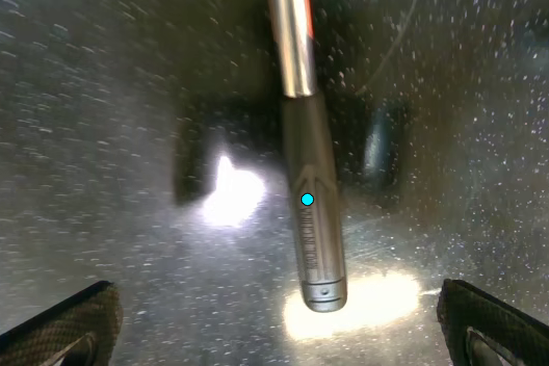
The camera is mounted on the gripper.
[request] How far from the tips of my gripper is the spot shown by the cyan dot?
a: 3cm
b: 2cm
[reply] a: 3cm
